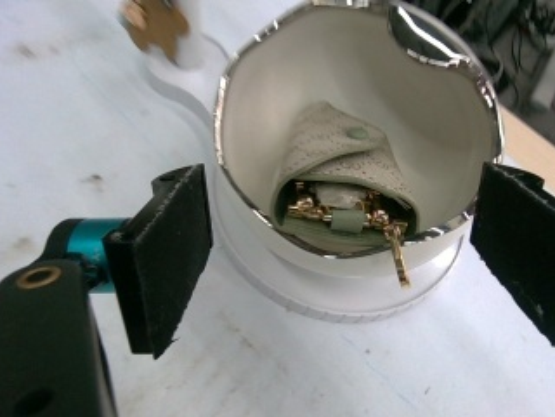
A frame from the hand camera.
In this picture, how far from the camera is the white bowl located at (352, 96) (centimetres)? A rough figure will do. 21 centimetres
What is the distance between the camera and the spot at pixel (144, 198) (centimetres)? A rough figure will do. 23 centimetres
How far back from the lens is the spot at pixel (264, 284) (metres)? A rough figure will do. 0.21 metres
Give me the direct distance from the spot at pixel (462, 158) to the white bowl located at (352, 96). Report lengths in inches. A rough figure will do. 3 inches
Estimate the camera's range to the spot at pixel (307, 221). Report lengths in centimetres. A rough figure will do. 16 centimetres
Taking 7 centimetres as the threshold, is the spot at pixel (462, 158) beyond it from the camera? yes
